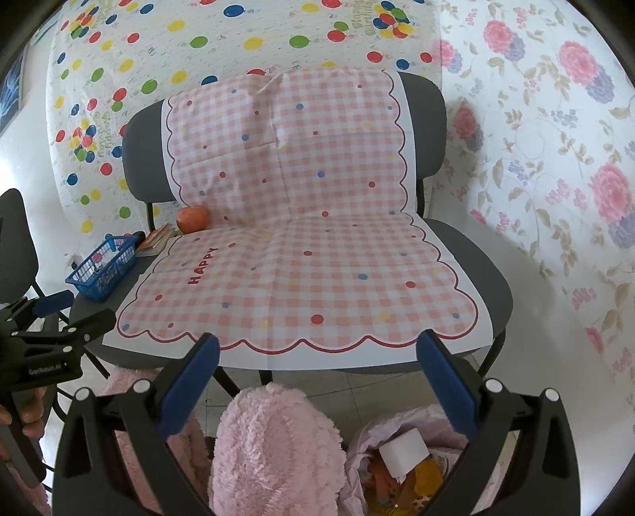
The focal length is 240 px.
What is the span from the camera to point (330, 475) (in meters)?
0.194

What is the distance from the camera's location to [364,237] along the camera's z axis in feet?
1.516

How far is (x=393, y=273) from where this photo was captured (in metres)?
0.362

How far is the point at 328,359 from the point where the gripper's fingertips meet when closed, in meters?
0.155

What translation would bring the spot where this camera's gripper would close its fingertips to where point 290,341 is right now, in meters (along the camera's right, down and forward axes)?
(-0.032, 0.050, 0.151)

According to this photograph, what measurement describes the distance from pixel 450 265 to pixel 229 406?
382 mm

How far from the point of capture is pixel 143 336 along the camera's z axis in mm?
274

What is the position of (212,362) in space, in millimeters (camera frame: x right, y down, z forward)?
(-46, 42, 96)

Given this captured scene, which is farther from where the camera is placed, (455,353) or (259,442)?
(455,353)

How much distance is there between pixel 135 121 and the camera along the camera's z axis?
16.82 inches

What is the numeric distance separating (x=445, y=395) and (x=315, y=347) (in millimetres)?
208

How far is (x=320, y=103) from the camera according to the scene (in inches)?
17.12

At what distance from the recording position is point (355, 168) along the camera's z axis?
1.647 feet

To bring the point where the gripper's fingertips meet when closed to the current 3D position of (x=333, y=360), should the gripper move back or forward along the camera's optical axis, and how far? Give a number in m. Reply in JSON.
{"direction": "forward", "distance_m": 0.138}

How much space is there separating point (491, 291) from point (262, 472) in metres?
0.379

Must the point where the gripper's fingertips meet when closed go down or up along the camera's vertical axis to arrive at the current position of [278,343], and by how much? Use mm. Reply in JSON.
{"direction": "down", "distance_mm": 53}

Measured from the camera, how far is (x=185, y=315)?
0.300m

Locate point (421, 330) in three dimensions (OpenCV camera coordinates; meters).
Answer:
(0.128, 0.075, 0.274)

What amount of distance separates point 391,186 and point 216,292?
0.427 m

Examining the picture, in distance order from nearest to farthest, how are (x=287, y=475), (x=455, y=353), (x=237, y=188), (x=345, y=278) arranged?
(x=287, y=475)
(x=455, y=353)
(x=345, y=278)
(x=237, y=188)

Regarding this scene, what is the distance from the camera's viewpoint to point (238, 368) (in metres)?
0.285

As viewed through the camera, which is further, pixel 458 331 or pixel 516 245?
pixel 516 245

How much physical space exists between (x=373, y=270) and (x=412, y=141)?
32.1cm

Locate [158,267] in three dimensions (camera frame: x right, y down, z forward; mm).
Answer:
(-315, -2, 415)

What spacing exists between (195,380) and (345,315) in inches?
9.30

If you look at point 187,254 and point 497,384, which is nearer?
point 497,384

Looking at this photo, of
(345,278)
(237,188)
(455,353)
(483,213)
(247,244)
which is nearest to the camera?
(455,353)
